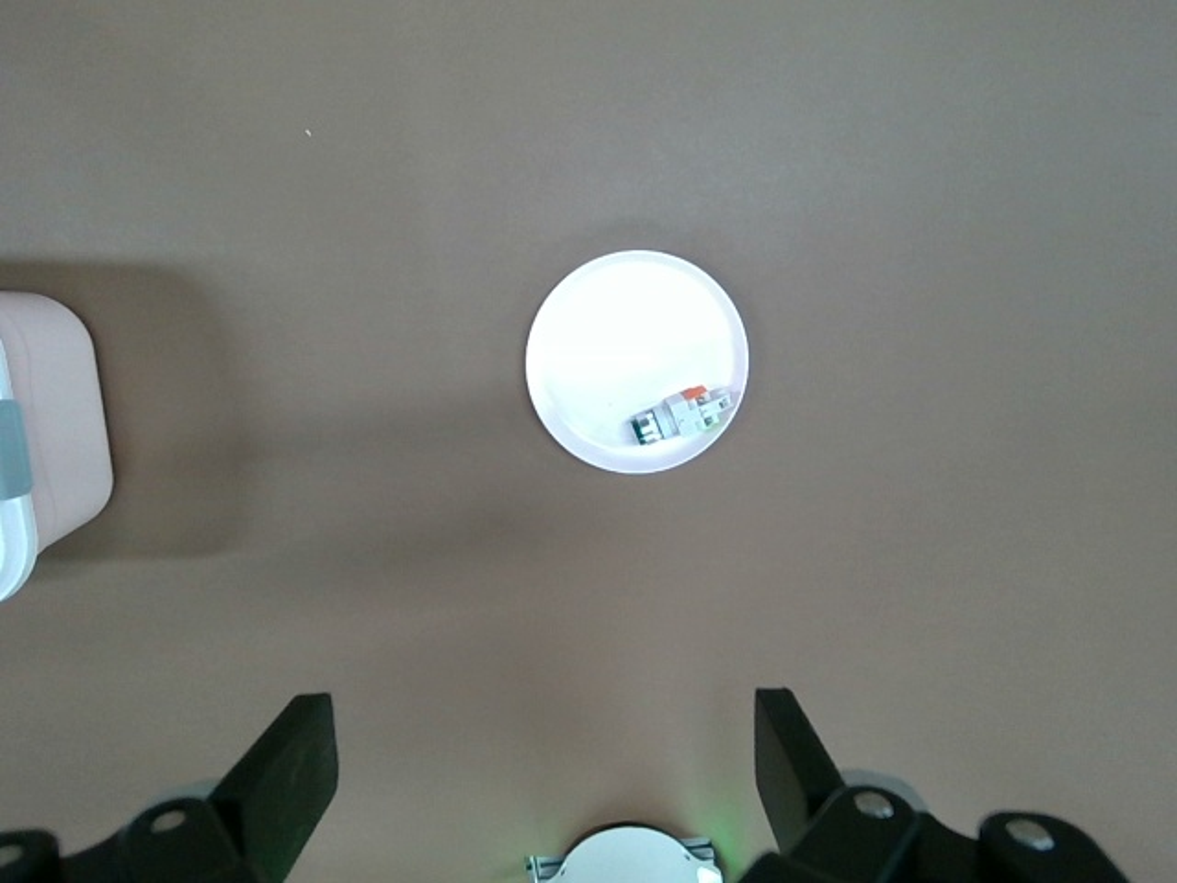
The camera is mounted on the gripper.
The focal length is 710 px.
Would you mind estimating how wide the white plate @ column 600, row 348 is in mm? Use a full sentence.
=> The physical width of the white plate @ column 600, row 348 comes out to 187 millimetres.
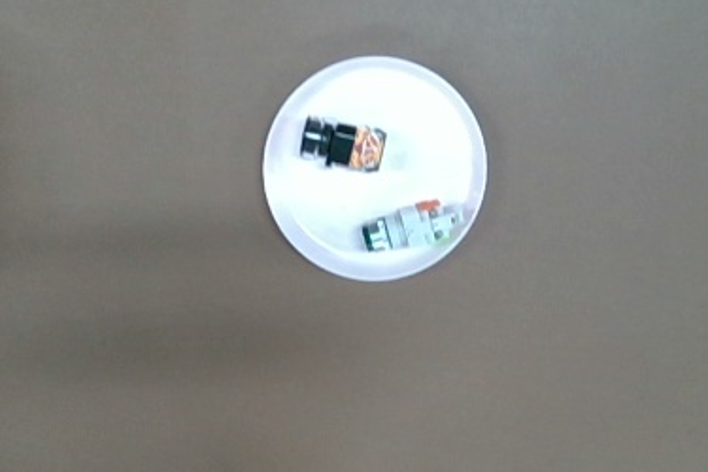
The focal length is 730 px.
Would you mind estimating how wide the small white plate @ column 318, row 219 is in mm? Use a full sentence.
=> The physical width of the small white plate @ column 318, row 219 comes out to 186 millimetres.
